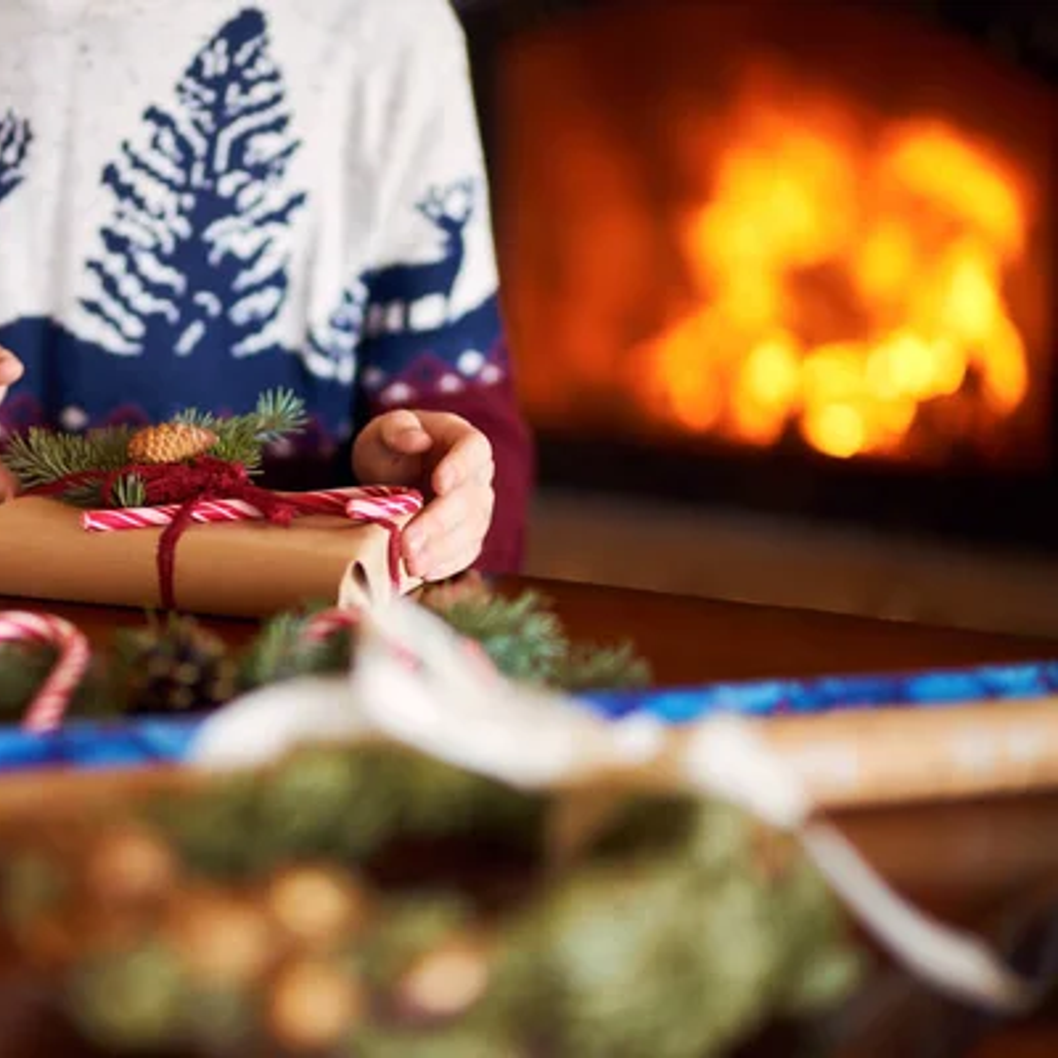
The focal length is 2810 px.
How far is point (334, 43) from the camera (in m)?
2.03
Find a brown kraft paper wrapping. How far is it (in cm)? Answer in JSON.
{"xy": [199, 577], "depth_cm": 147.8}
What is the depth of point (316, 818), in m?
1.10
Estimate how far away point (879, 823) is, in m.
1.21
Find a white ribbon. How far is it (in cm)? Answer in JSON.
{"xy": [564, 752], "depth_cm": 110.6}
